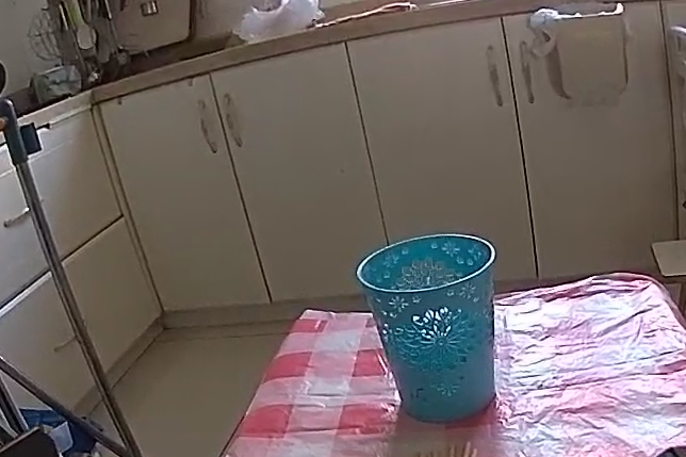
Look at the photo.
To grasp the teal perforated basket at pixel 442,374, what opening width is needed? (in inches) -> approx. 4.4 in
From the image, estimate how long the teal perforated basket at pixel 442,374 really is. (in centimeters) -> approx. 19.2 cm
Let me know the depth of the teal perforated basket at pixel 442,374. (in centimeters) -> approx. 62.4 cm
